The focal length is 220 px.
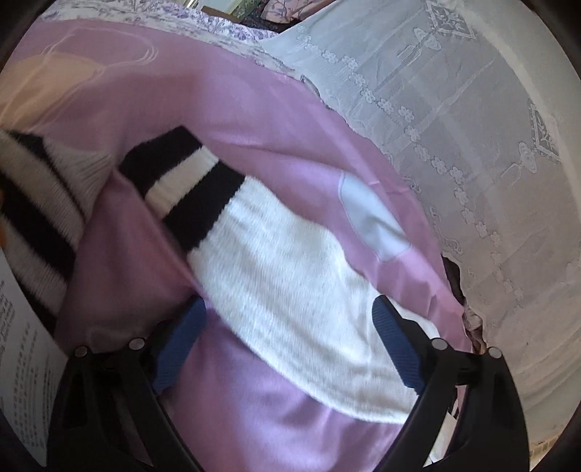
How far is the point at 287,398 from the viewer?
96 mm

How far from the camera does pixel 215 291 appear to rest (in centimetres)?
9.7

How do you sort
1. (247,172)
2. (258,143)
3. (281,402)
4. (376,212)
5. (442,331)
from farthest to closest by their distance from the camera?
(442,331), (376,212), (258,143), (247,172), (281,402)

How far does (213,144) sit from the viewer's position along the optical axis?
14.0cm

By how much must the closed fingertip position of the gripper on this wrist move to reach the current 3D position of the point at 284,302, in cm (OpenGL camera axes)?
(-0.2, 0.0, 0.9)

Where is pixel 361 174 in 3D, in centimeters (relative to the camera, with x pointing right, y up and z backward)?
(11.2, 10.0, -32.2)

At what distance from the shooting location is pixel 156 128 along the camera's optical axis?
0.111 metres

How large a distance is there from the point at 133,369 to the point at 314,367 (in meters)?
0.097

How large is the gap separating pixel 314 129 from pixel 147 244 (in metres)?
0.258

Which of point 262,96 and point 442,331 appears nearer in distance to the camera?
point 262,96

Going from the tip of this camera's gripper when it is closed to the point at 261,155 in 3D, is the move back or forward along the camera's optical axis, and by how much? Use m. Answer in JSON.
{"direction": "forward", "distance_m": 0.037}

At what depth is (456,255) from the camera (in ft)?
1.723

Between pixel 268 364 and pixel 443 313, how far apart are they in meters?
0.438

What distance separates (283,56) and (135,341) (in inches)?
27.42

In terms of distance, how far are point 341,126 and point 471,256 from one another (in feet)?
1.716

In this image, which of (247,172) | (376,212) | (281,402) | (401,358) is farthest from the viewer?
(376,212)

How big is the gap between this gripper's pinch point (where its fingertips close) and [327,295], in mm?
29

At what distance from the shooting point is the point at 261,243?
128 millimetres

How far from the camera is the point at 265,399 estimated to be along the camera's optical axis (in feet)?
0.290

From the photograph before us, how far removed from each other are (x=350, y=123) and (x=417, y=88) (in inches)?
9.04

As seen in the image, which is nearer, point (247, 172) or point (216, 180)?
point (216, 180)

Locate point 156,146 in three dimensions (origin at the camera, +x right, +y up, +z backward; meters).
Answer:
(-0.075, 0.052, -0.103)

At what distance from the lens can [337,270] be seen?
0.512 feet

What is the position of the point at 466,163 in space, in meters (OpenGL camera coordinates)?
(0.482, 0.204, -0.437)

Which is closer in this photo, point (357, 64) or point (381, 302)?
point (381, 302)

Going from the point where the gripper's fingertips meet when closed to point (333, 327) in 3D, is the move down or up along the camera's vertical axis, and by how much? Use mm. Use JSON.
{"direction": "down", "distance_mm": 23}

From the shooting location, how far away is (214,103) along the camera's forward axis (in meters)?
0.163
